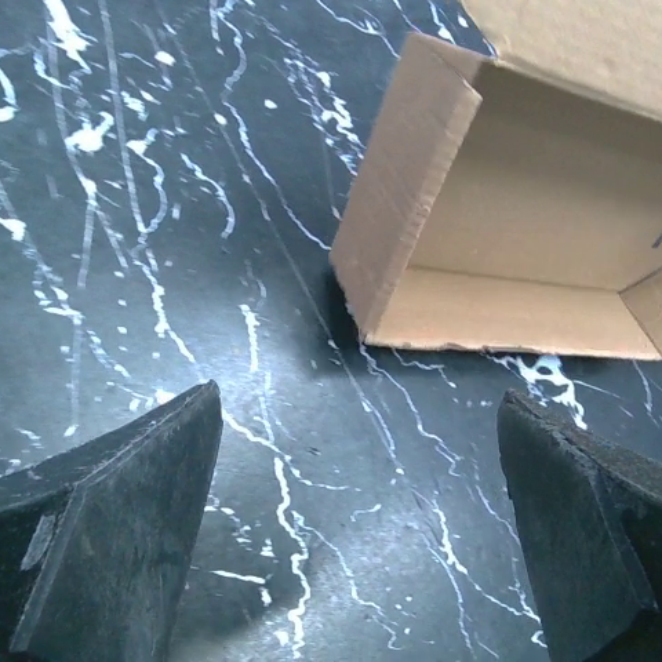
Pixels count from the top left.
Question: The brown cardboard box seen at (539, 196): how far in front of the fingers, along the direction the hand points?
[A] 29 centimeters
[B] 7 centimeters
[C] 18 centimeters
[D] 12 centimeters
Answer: D

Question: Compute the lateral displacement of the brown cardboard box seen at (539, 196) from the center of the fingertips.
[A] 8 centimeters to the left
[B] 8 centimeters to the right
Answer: B

